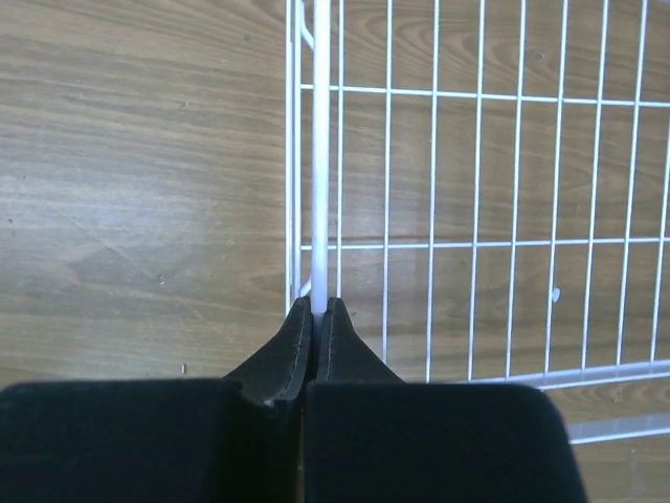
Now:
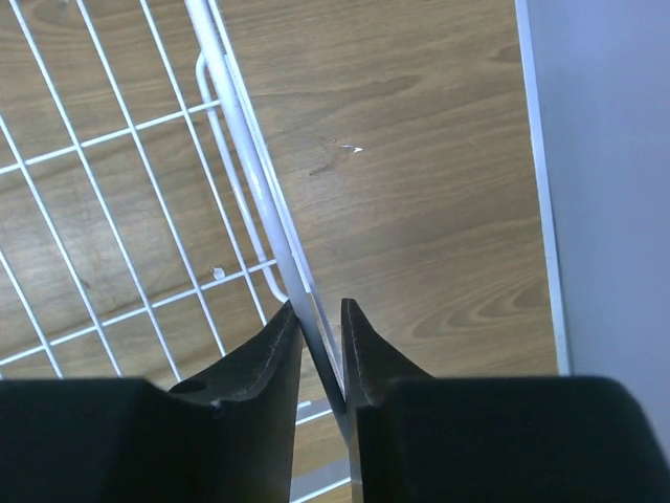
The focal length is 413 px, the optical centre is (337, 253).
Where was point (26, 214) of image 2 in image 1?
[449, 196]
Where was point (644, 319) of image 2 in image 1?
out of view
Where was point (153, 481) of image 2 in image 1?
on the gripper
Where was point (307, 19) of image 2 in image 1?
out of view
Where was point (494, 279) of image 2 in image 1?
out of view
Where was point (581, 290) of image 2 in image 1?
out of view
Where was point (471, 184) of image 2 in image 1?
out of view
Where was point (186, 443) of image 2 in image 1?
on the gripper
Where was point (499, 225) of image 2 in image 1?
out of view
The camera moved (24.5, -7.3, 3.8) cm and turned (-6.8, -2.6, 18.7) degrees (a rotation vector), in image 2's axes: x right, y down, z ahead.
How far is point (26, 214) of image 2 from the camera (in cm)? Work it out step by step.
Same point in image 1: (449, 196)
Lens distortion: small
Corrected for the turn = (449, 196) rotated by (6.8, 2.6, -18.7) degrees = (439, 107)
Parallax in x = 439 - 26 = 413 px
Pixels from centre = 439 - 337 = 102 px
Depth = (focal length * move right - pixels from centre * move ahead) / parallax = (413 * 24.5 - 102 * 3.8) / 413 = (10118.5 - 387.6) / 413 = 9730.9 / 413 = 23.6 cm
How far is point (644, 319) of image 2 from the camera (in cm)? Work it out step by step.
Same point in image 1: out of view, so can't triangulate
Depth: about 25.6 cm
